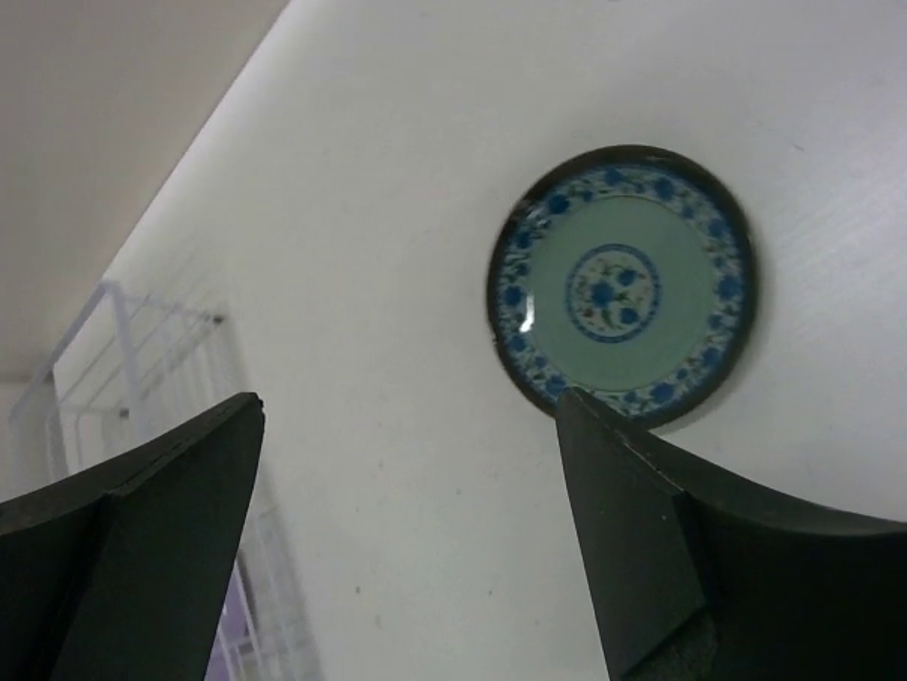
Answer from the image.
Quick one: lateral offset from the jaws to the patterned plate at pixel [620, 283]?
Close to 11 cm right.

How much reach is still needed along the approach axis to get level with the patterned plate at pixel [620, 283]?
Approx. 14 cm.

